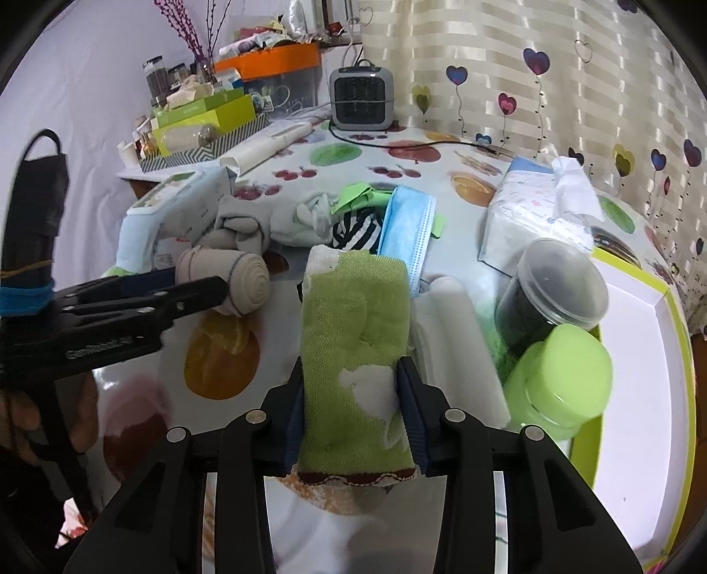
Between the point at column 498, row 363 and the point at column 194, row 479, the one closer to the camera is the point at column 194, row 479.
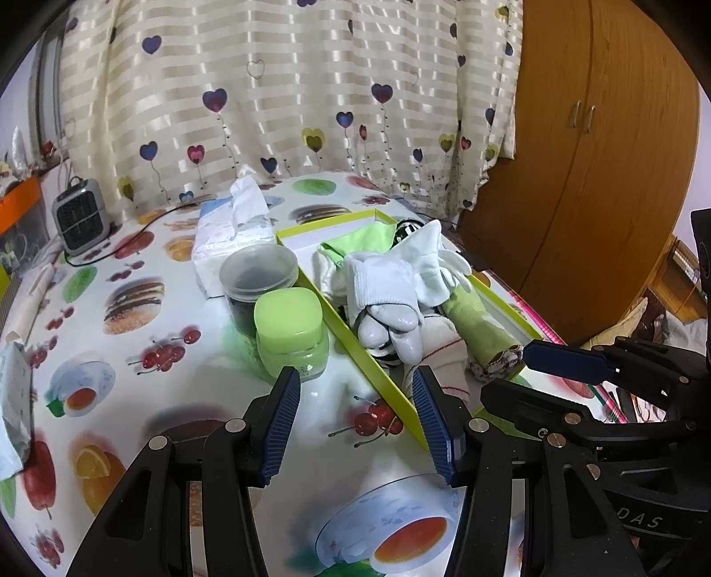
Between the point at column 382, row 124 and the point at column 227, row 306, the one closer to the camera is the point at column 227, row 306.
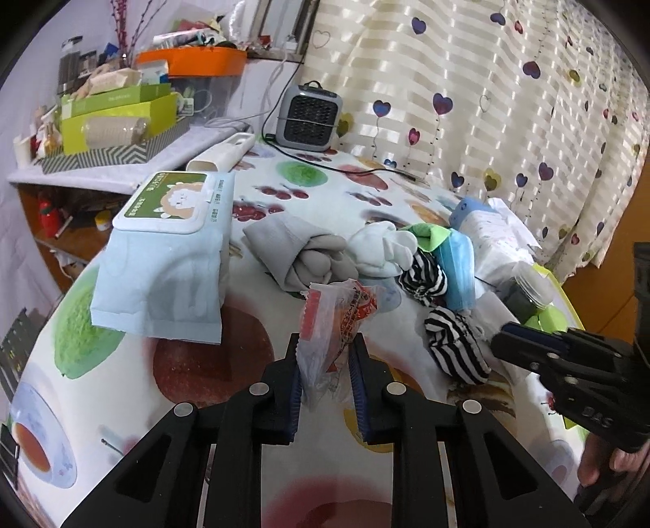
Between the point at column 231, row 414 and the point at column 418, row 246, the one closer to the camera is the point at column 231, row 414.
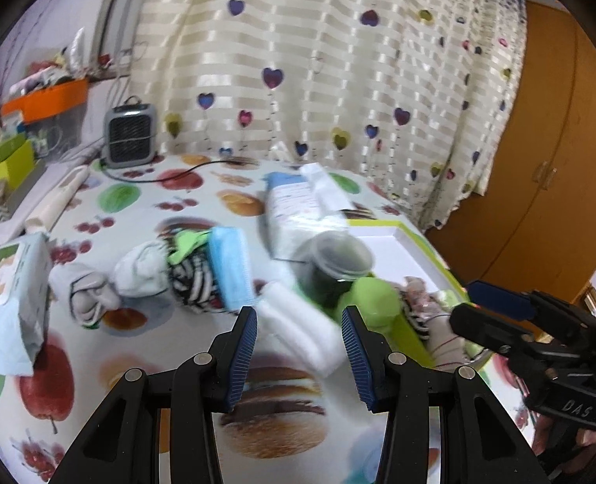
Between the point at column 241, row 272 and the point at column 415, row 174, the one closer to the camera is the point at column 241, row 272.
